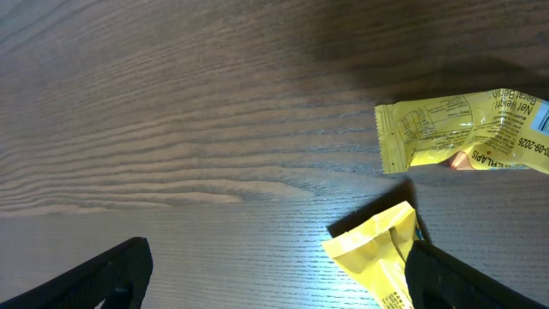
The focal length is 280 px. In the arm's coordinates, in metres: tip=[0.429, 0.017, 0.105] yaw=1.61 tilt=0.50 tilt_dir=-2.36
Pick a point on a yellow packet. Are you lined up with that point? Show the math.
Yellow packet: at (486, 127)
Where the gripper would land: (329, 187)
Error right in the picture ≈ 0.085 m
Error up in the picture ≈ 0.043 m
Picture right, in the arm's axes = (cos(yaw), sin(yaw)) = (cos(1.61), sin(1.61)) = (-0.039, 0.999)
Picture up, in the arm's axes = (-sin(yaw), cos(yaw)) = (-0.999, -0.039)
Move = error right × picture right + error up × picture up = 0.085 × (-0.039, 0.999) + 0.043 × (-0.999, -0.039) = (-0.046, 0.083) m
Goal = tip + move = (0.429, 0.017) + (-0.046, 0.083) = (0.383, 0.100) m
Length of the move = √((-0.046)² + 0.083²) = 0.095 m
Lined up (within 0.02 m)? 0.095 ≥ 0.02, so no
